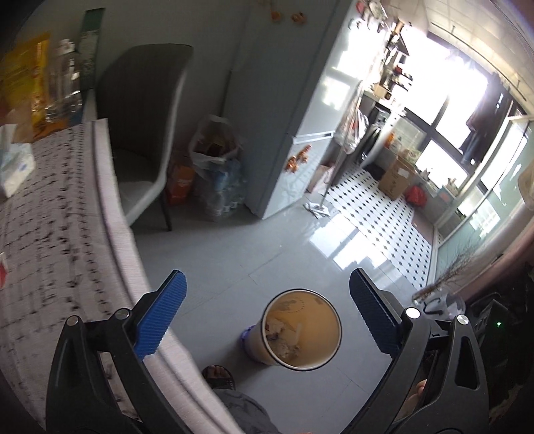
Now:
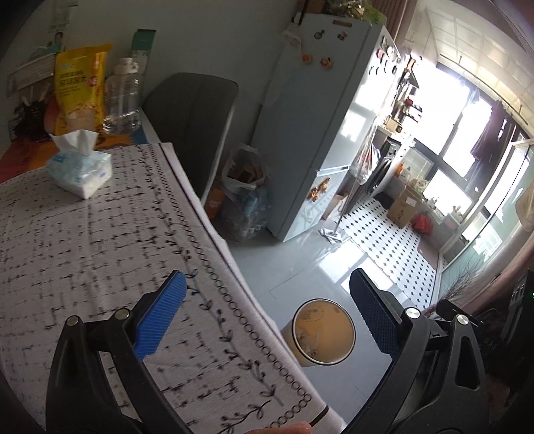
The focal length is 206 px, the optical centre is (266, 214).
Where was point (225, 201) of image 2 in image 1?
[196, 178]
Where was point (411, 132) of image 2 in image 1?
[401, 100]
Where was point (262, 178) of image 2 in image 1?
[234, 150]
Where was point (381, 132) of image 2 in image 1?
[368, 97]
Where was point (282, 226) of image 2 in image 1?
[260, 202]
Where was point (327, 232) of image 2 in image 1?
[313, 206]
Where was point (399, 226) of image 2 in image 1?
[392, 198]
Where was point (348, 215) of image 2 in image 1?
[335, 187]
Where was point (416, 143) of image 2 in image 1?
[407, 112]
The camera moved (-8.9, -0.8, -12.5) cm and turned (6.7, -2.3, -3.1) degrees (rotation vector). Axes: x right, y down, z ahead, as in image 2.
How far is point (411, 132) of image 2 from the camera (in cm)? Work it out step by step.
Same point in image 1: (401, 100)
Lens distortion: too large to triangulate
Estimated depth ≈ 219.0 cm
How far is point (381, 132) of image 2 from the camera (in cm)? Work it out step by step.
Same point in image 1: (368, 97)
Lens distortion: too large to triangulate
Estimated depth ≈ 140.3 cm
